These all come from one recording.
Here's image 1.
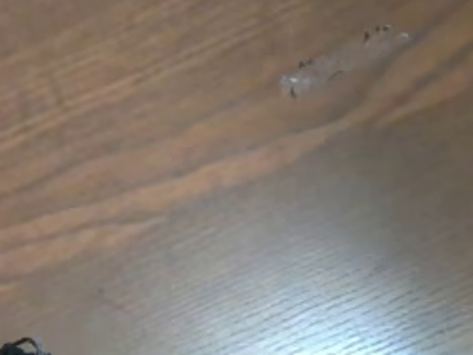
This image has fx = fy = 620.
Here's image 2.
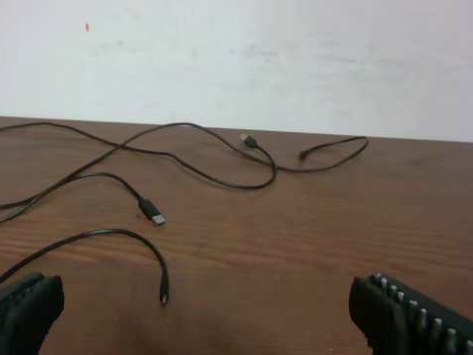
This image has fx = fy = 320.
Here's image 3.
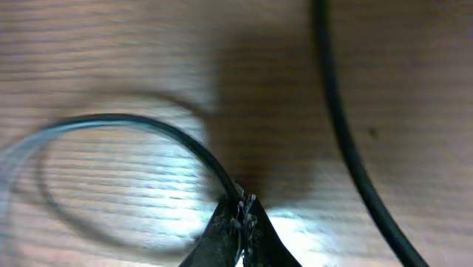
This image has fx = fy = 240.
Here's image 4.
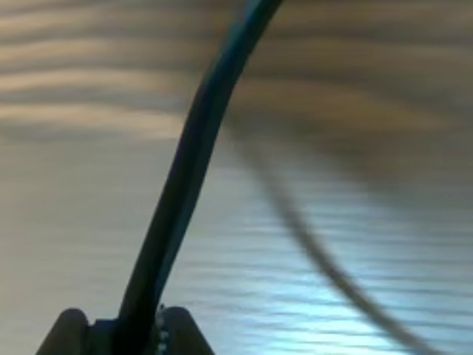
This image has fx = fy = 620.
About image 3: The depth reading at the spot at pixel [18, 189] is 11.4 centimetres.
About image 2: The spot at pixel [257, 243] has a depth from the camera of 35.7 centimetres.
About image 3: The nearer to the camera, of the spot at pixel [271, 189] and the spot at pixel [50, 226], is the spot at pixel [271, 189].
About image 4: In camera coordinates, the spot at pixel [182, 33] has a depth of 17.9 centimetres.
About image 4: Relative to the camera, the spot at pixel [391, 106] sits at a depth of 17.0 centimetres.
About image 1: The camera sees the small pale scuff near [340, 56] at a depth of 36.6 centimetres.
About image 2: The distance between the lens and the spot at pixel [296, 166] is 52.2 centimetres.
